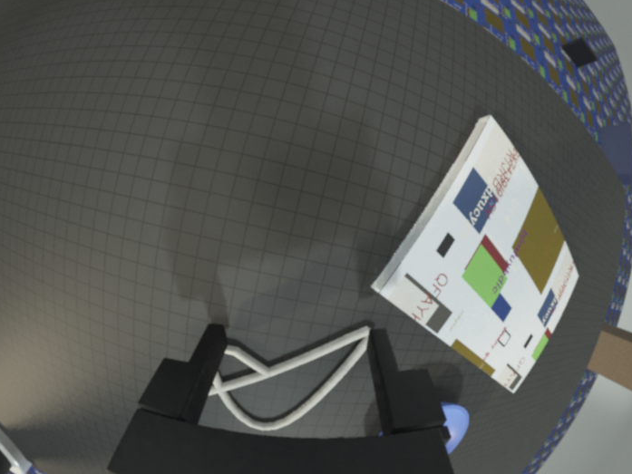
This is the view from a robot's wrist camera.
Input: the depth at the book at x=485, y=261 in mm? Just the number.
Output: 140
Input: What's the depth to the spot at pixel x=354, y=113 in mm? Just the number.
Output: 128
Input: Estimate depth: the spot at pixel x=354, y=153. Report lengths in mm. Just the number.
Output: 131
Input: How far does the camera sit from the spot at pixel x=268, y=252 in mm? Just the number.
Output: 128
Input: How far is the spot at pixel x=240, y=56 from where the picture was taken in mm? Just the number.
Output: 114
